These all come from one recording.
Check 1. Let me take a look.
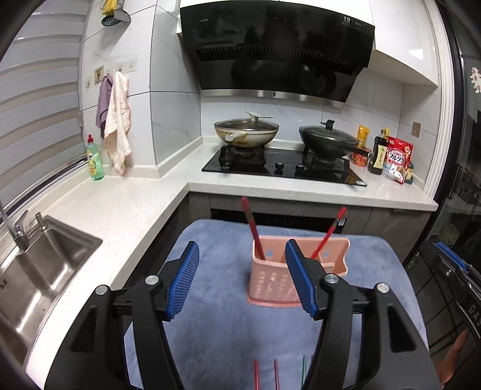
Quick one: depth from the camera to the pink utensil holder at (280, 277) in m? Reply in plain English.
The pink utensil holder at (280, 277) lies at roughly 0.285 m from the camera.
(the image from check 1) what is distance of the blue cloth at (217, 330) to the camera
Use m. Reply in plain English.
The blue cloth at (217, 330) sits 0.280 m from the camera.
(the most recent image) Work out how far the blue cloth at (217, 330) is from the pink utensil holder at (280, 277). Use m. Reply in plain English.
The 3D distance between the blue cloth at (217, 330) and the pink utensil holder at (280, 277) comes to 0.163 m.
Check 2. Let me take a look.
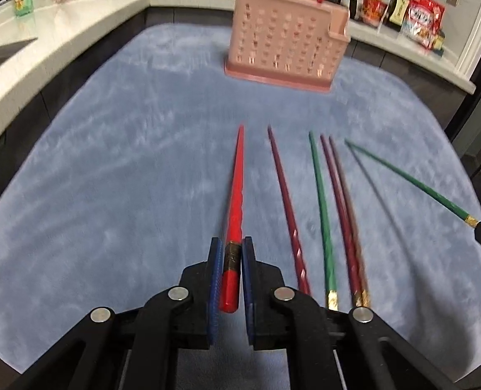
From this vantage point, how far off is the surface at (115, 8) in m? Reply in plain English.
From the lens, the surface at (115, 8) is about 0.423 m away.
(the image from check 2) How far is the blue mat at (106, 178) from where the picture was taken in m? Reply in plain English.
Looking through the camera, the blue mat at (106, 178) is about 0.223 m away.
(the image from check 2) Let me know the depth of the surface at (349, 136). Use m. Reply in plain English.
Measured from the camera, the surface at (349, 136) is 0.329 m away.
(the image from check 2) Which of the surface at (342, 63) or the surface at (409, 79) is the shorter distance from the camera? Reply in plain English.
Of the surface at (342, 63) and the surface at (409, 79), nearest the camera position is the surface at (342, 63).
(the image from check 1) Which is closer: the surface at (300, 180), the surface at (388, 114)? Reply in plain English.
Of the surface at (300, 180) and the surface at (388, 114), the shallower in depth is the surface at (300, 180).
